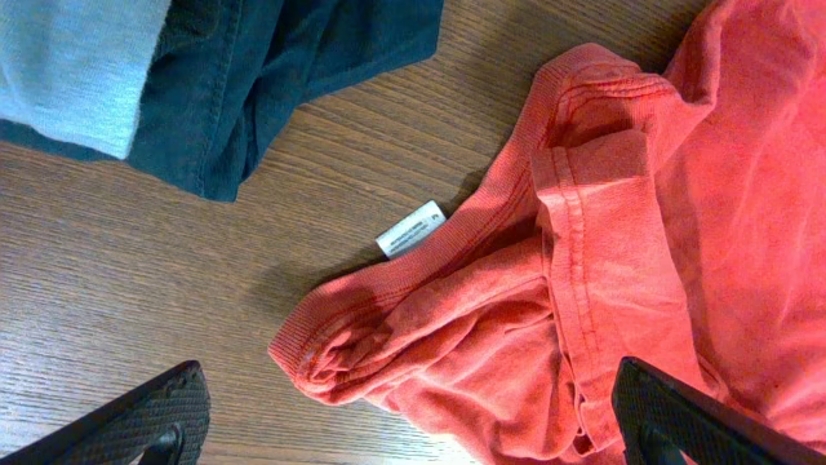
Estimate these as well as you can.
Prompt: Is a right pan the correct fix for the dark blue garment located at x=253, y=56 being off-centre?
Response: no

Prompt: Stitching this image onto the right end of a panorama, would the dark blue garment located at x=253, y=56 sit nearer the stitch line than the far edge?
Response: yes

